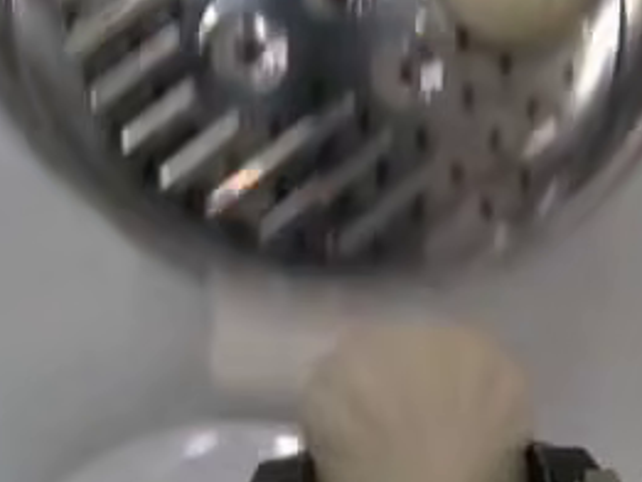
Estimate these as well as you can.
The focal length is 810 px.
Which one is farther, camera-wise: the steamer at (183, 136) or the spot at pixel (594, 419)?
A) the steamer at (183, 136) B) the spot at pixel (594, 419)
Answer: B)
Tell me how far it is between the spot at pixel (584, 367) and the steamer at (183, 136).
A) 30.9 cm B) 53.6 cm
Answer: A)
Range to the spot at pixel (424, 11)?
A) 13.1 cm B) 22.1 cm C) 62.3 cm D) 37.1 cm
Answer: D)
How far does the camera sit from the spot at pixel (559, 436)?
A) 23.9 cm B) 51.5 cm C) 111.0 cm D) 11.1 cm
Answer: B)
